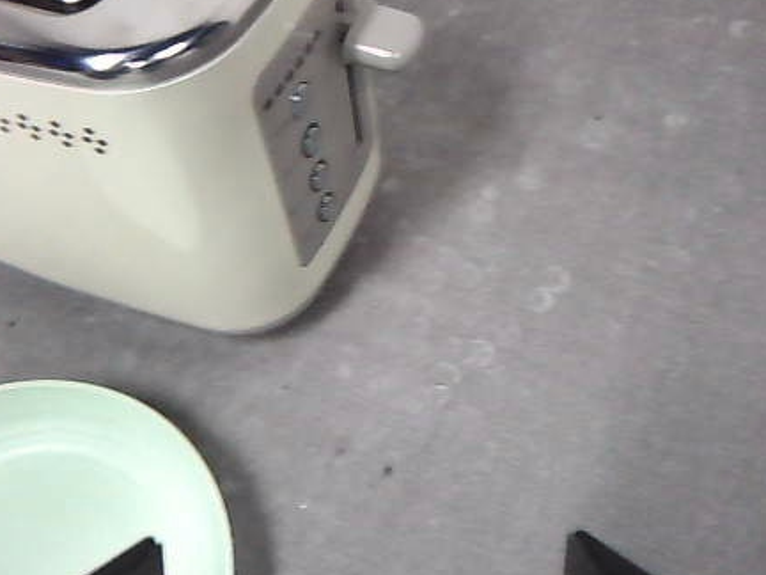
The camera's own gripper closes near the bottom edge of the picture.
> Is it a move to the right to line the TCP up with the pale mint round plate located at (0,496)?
Nope.
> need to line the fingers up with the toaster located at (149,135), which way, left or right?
left
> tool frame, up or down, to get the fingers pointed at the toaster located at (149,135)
up
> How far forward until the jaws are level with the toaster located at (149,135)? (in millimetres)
172
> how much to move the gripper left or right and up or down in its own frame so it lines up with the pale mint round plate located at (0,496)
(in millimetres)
167 to the left and 116 down
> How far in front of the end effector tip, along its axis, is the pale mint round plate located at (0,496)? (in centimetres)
21.9
